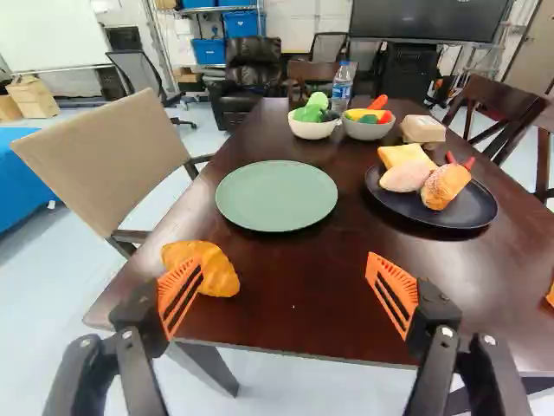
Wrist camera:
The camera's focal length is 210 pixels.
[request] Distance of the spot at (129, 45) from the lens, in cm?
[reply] 323.3 cm
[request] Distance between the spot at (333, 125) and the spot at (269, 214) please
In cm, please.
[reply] 42.7 cm
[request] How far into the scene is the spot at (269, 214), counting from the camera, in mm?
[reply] 399 mm
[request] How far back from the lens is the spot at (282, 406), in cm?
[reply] 70.6 cm
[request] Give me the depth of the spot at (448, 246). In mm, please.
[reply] 345 mm
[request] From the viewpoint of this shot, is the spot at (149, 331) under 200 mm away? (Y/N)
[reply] Y
